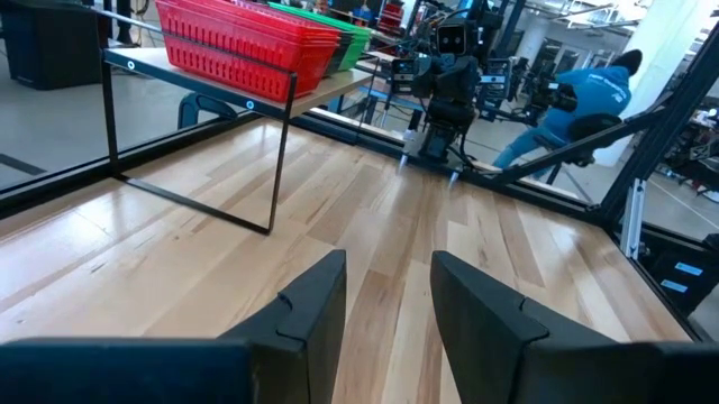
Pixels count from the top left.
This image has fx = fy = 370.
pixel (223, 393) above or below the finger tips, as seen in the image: below
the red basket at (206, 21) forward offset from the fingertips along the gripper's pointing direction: 258 mm
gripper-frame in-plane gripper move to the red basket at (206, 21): left: 149 mm, then up: 99 mm
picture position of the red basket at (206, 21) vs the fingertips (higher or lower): higher
